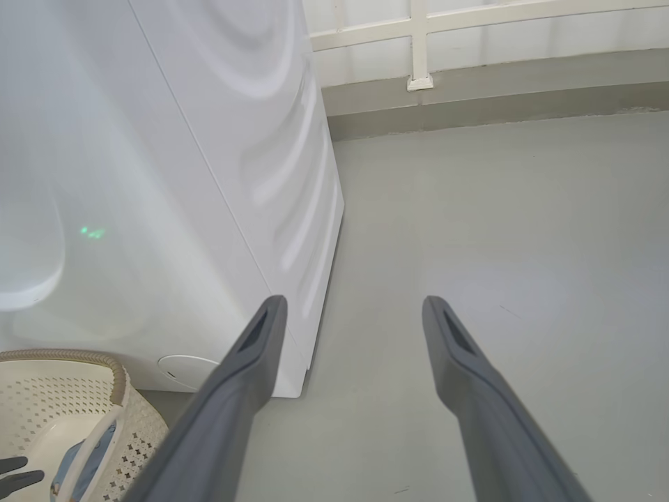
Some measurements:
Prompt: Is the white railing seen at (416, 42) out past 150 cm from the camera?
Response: no

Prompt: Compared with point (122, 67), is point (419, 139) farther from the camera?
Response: yes

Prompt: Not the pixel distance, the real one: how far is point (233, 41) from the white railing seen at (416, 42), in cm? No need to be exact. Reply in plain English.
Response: They're about 72 cm apart.

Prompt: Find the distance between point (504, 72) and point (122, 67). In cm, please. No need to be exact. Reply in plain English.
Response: Roughly 104 cm in a straight line.

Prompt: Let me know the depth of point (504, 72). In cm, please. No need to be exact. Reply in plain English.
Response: It's roughly 94 cm from the lens.

